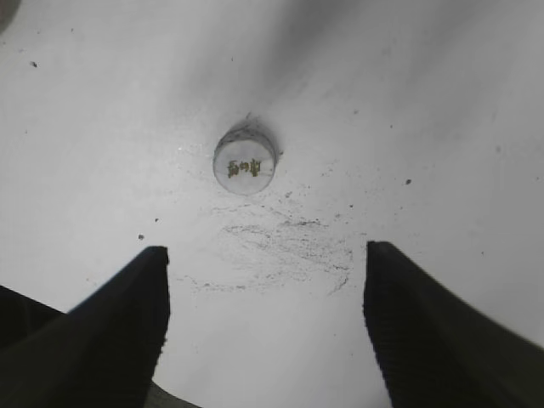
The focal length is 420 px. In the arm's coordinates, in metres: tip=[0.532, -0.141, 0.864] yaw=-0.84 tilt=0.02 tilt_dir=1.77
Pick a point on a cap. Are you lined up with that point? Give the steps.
Cap: pixel (245, 166)
Going straight down, the gripper lands at: (270, 174)
Offset right in the picture ≈ -0.012 m
Offset up in the picture ≈ 0.004 m
Picture right, in the arm's axes = (cos(yaw), sin(yaw)) = (cos(-0.84), sin(-0.84)) = (0.667, -0.745)
Picture up, in the arm's axes = (-sin(yaw), cos(yaw)) = (0.745, 0.667)
Move = offset right * picture right + offset up * picture up = -0.012 * (0.667, -0.745) + 0.004 * (0.745, 0.667) = (-0.005, 0.012) m
Goal = tip + move = (0.532, -0.141) + (-0.005, 0.012) = (0.527, -0.129) m
Length of the move = sqrt((-0.005)^2 + 0.012^2) = 0.013 m
Lined up (within 0.02 m)? 0.013 < 0.02, so yes
